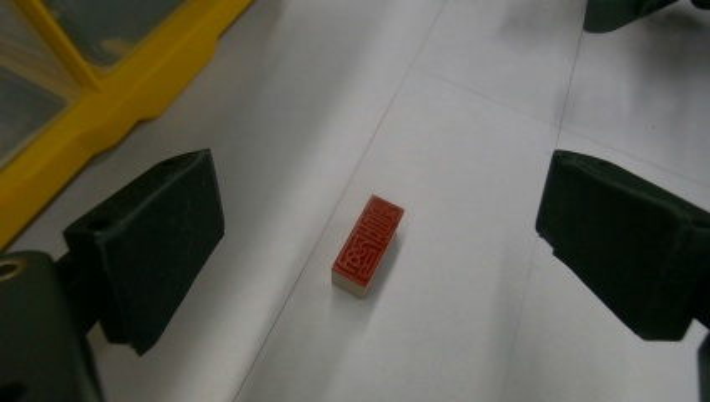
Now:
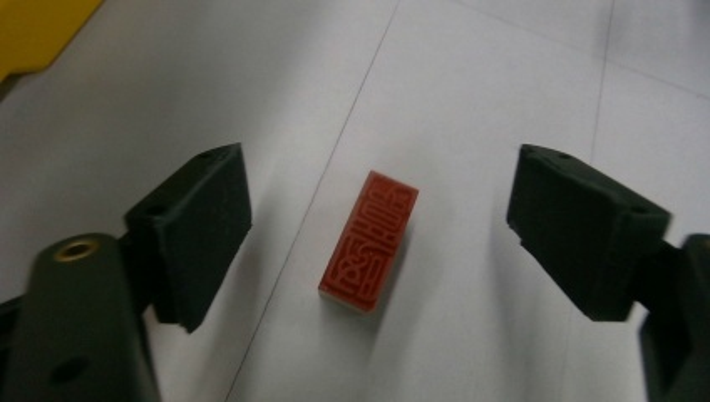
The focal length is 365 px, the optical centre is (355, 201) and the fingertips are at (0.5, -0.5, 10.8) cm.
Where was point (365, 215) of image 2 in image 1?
[366, 223]
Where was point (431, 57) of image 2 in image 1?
[425, 120]
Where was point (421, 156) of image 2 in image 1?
[411, 189]
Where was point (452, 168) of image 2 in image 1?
[435, 199]
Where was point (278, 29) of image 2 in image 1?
[316, 96]
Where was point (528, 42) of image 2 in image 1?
[500, 112]
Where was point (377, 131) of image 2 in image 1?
[380, 170]
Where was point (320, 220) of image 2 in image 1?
[336, 229]
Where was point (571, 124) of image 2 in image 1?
[531, 174]
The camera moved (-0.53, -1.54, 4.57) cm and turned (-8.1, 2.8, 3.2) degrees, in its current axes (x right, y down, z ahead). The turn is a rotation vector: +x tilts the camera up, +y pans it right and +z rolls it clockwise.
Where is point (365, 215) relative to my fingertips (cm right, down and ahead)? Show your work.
Same point in image 1: (366, 223)
Lens distortion: small
Without the rotation = (366, 223) rotated by (8.1, -2.8, -3.2) degrees = (348, 171)
Parallax in y = 171 - 215 = -44 px
Pixels from centre = 171 - 201 = -30 px
Depth = (focal length * move down - pixels from centre * move ahead) / parallax = (365 * (-1.54) - (-30) * 4.57) / (-44) = (-562.1 - (-137.1)) / (-44) = -425 / (-44) = 9.7 cm
Right of the camera = (x - centre x) * depth / focal length = (365 - 355) * 9.7 / 365 = 0.3 cm
Down from the camera = (y - centre y) * depth / focal length = (215 - 201) * 9.7 / 365 = 0.4 cm
From the fingertips = (right, down, depth) - fingertips = (0.3, 0.4, 9.7) - (0.5, -0.5, 10.8) = (-0.2, 0.9, -1.1) cm
Is that point where the fingertips would close? yes
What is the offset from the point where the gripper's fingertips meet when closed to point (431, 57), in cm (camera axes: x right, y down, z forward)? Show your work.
Same point in image 1: (425, 120)
Lens distortion: small
Without the rotation = (425, 120) rotated by (8.1, -2.8, -3.2) degrees = (403, 61)
Parallax in x = 403 - 431 = -28 px
Pixels from centre = 403 - 355 = 48 px
Depth = (focal length * move right - pixels from centre * move ahead) / parallax = (365 * (-0.53) - 48 * 4.57) / (-28) = (-193.45 - 219.36) / (-28) = -412.81 / (-28) = 14.7 cm
Right of the camera = (x - centre x) * depth / focal length = (431 - 355) * 14.7 / 365 = 3.1 cm
Down from the camera = (y - centre y) * depth / focal length = (57 - 201) * 14.7 / 365 = -5.8 cm
From the fingertips = (right, down, depth) - fingertips = (3.1, -5.8, 14.7) - (0.5, -0.5, 10.8) = (2.6, -5.3, 3.9) cm
Is that point where the fingertips would close? no
